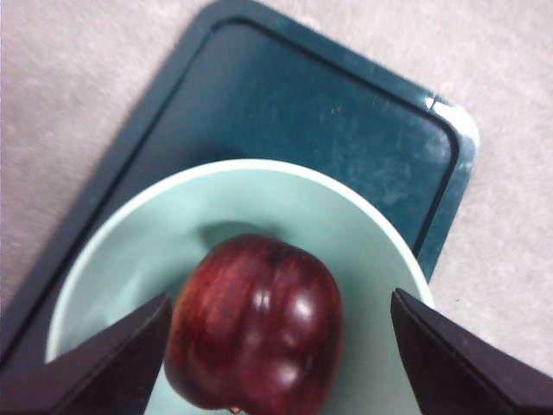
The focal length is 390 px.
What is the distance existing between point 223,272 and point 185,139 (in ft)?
0.279

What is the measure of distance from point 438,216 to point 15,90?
8.64 inches

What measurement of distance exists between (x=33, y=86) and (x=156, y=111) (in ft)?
0.202

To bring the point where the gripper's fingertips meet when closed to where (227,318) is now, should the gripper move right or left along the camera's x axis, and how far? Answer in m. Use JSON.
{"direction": "left", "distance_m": 0.019}

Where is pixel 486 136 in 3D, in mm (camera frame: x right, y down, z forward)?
(112, -40, 218)

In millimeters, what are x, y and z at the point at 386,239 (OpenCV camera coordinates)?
(37, 11, 141)

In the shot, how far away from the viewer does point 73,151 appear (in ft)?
0.623

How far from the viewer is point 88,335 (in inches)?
5.14

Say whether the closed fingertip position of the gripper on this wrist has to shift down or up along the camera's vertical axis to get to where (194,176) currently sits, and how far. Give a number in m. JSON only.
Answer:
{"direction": "up", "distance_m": 0.041}

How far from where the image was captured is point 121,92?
0.199m

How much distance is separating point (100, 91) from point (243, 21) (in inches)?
3.25

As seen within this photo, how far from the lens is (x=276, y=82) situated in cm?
20.8

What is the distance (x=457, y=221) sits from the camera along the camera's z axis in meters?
0.206

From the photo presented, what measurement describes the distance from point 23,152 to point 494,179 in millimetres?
239

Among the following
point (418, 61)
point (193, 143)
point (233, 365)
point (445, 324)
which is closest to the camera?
point (445, 324)

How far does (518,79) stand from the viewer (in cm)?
22.8

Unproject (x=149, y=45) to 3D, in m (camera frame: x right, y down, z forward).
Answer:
(-0.069, -0.085, 0.206)

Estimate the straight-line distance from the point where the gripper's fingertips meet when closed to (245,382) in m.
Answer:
0.029

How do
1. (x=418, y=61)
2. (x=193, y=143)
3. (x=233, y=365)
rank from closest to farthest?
(x=233, y=365), (x=193, y=143), (x=418, y=61)

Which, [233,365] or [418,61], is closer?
[233,365]

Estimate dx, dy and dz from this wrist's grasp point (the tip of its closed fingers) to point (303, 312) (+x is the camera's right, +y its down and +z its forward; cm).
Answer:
(0.6, 0.6, 1.1)

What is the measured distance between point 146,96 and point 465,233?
0.582 feet

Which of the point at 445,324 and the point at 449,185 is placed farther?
the point at 449,185

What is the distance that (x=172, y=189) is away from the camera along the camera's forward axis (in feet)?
0.443

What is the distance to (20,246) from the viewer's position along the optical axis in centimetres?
17.8

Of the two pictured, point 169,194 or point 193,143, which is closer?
point 169,194

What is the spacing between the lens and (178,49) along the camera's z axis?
0.669 feet
